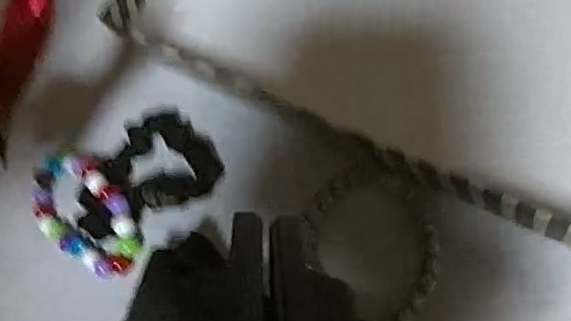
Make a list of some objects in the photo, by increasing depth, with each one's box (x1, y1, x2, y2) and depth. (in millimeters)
1. colorful beaded bracelet: [33, 153, 144, 278]; 227 mm
2. black scrunchie: [78, 109, 224, 239]; 229 mm

